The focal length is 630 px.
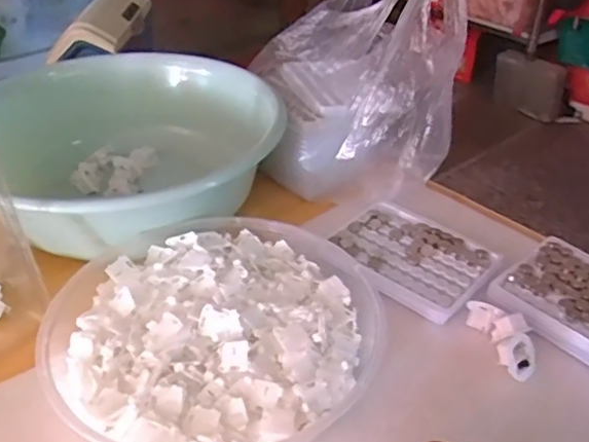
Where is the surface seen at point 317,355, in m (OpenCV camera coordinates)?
(0.016, 0.092, 0.430)

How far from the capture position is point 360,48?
0.681 metres

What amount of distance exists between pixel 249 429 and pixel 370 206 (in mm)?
263

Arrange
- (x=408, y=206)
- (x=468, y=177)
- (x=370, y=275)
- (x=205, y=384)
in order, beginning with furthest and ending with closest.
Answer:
(x=468, y=177) > (x=408, y=206) > (x=370, y=275) > (x=205, y=384)

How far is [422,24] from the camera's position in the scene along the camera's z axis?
1.703 feet

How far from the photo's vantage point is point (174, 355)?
1.380ft

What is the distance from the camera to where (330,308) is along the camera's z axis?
1.520ft

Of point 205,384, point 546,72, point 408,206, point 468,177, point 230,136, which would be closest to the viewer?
point 205,384

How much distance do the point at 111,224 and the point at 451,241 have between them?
11.17 inches

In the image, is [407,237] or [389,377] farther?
[407,237]

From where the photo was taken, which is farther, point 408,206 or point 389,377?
point 408,206

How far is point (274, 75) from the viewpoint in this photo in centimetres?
69.6

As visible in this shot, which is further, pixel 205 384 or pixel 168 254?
pixel 168 254

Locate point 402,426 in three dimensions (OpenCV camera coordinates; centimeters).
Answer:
(7.1, 13.5, 41.1)

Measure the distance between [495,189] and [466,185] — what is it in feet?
0.362

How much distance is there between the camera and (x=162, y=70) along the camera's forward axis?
27.59 inches

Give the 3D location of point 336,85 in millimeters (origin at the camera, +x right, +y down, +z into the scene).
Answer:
(43, -136, 626)

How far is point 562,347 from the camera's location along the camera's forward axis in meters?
0.455

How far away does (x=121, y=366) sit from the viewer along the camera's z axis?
0.424 m

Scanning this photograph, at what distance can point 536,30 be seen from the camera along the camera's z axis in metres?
2.351

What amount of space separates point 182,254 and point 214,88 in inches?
9.54

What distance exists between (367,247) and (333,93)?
0.584ft

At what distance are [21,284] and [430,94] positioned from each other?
37.1 cm
